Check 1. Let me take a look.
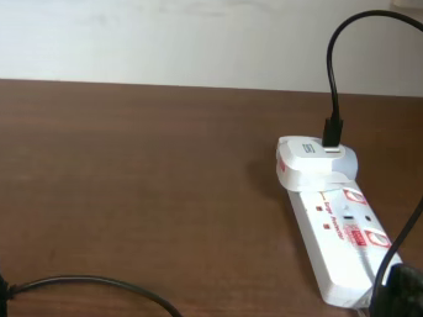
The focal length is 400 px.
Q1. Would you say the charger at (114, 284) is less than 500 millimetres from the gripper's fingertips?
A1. yes

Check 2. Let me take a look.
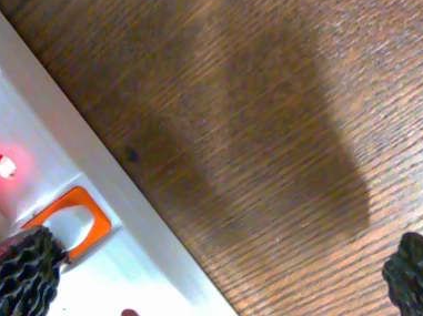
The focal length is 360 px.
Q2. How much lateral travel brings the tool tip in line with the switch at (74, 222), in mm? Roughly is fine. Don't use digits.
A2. left: forty millimetres

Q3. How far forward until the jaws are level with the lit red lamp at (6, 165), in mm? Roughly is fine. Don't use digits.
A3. seven millimetres

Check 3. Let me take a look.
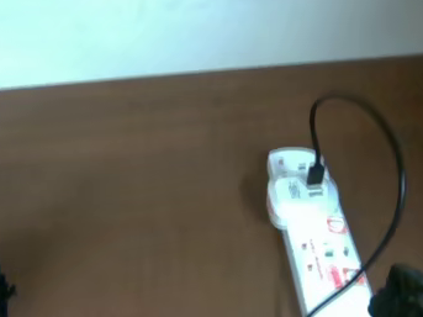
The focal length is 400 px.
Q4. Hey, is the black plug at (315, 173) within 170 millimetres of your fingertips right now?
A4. no

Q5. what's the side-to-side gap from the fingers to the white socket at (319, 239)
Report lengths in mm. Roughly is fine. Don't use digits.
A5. right: one hundred twenty-five millimetres

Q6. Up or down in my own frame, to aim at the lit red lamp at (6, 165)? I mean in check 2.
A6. up

